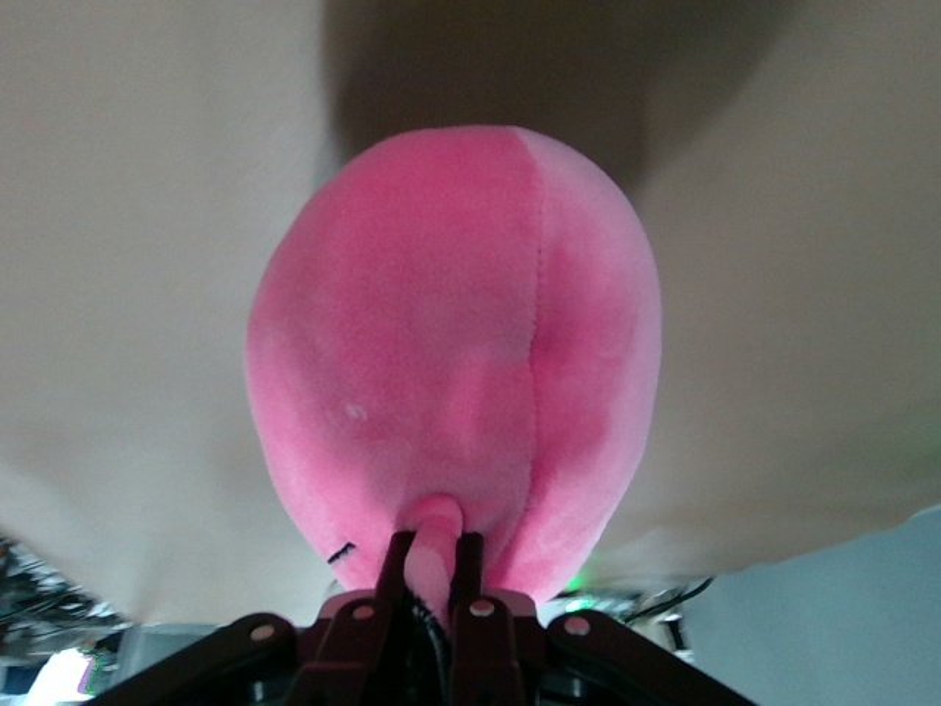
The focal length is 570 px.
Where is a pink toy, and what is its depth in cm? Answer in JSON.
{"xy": [452, 356], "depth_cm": 17.1}
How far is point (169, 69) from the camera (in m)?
0.215
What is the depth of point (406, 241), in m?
0.175
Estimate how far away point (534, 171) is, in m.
0.174
